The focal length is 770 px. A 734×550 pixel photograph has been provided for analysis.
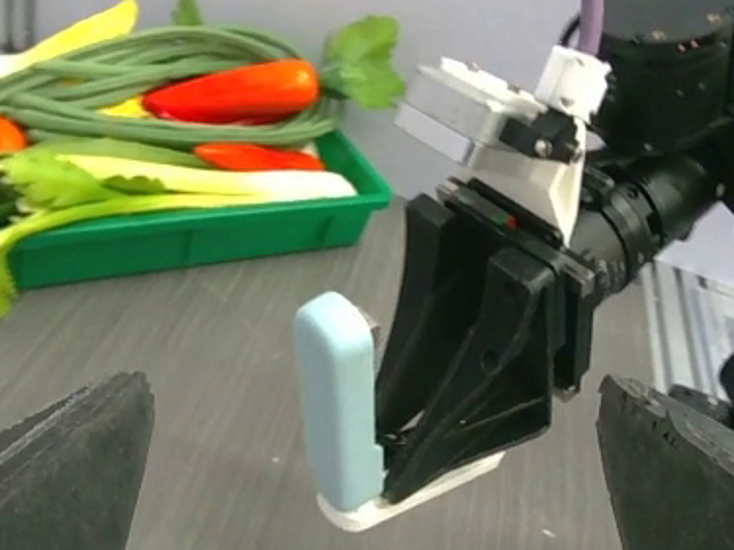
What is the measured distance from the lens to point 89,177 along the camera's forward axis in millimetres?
534

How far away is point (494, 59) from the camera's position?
0.743 meters

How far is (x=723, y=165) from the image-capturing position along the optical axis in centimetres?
34.1

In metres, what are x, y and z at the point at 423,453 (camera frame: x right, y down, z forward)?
(0.023, 0.073, 0.313)

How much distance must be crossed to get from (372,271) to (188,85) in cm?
22.8

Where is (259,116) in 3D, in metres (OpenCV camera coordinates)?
(-0.095, -0.140, 0.689)

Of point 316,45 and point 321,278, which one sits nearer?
point 321,278

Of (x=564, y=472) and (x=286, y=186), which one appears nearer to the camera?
(x=564, y=472)

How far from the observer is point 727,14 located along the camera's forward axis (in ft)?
0.930

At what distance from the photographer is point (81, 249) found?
55.1 centimetres

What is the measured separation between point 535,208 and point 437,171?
1.727 ft

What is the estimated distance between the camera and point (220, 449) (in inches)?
19.76

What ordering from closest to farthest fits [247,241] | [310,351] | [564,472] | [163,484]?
[310,351] < [163,484] < [564,472] < [247,241]

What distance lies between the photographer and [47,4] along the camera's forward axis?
828 millimetres

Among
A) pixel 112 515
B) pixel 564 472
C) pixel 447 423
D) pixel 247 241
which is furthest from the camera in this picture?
pixel 247 241

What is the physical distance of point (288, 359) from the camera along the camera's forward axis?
0.580 meters

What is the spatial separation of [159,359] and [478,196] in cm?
32.0

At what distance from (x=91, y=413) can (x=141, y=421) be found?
25 millimetres

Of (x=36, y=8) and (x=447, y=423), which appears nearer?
(x=447, y=423)

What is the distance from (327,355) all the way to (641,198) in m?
0.157

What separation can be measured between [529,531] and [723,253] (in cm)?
46.3

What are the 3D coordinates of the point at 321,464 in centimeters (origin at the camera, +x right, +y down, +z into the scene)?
(-1.8, 7.5, 30.3)

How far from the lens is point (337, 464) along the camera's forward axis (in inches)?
11.55
